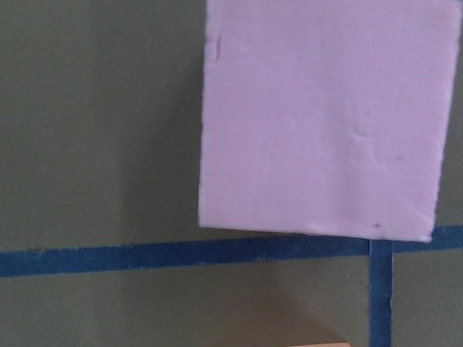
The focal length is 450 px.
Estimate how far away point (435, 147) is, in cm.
11.6
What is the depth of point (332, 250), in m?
0.180
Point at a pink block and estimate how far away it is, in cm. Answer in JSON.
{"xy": [327, 104], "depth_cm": 11.2}
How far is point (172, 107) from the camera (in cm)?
16.5
